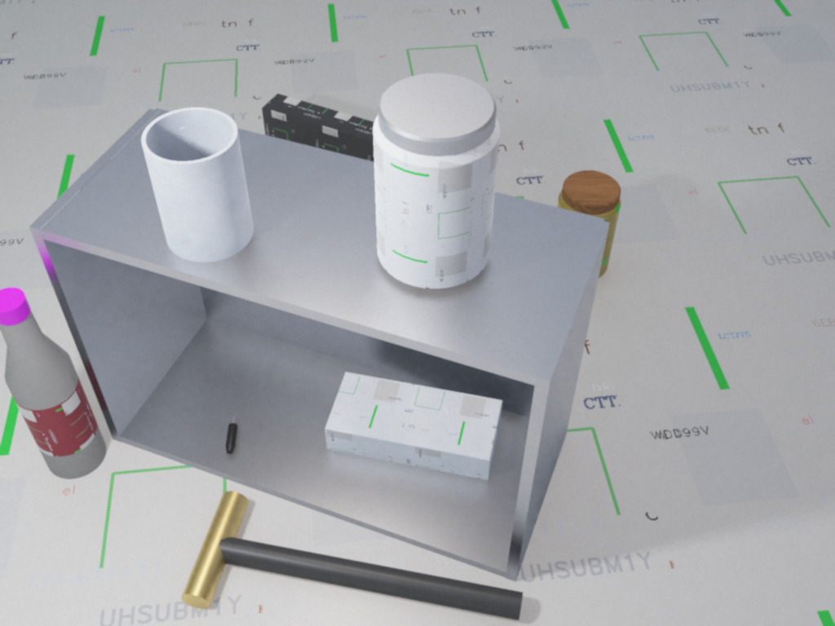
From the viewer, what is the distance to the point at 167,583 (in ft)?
2.853

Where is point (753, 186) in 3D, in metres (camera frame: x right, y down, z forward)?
(0.459, -0.174, 1.276)

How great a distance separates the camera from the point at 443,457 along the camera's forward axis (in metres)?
0.925

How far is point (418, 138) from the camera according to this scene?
61.7 centimetres

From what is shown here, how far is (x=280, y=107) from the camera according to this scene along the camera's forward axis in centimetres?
123.2

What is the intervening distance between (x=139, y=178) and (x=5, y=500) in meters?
0.368

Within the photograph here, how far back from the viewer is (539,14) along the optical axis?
5.225ft

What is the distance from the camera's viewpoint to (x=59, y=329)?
108.8 centimetres

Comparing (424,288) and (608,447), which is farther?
(608,447)

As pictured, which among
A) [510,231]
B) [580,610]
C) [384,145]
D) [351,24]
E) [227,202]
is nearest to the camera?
[384,145]

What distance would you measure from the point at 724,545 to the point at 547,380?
1.191 ft

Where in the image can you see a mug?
[199,187]

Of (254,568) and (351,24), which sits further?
(351,24)

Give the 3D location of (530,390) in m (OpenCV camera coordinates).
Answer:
(0.116, 0.080, 0.959)

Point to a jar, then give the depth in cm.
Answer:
[435,178], 63.4 cm

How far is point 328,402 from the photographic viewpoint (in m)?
1.004

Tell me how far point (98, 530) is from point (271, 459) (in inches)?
7.02

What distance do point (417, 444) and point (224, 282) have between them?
11.53 inches

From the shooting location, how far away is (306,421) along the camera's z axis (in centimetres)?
98.6
